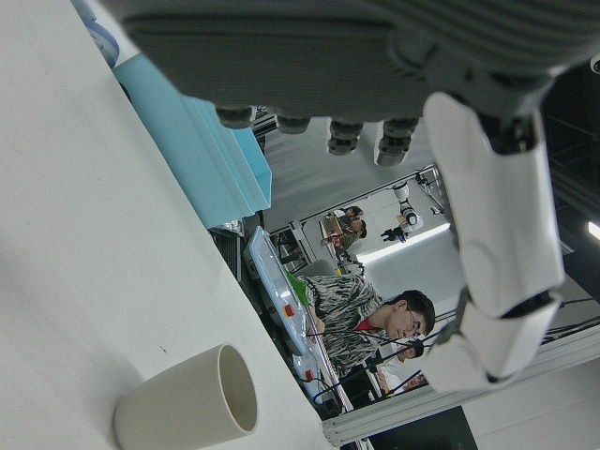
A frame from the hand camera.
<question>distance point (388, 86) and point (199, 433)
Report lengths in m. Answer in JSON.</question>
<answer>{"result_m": 0.332}</answer>
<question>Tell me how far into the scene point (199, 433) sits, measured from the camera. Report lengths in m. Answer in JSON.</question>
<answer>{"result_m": 0.341}</answer>
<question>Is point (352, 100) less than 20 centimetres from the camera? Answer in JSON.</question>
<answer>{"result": true}</answer>
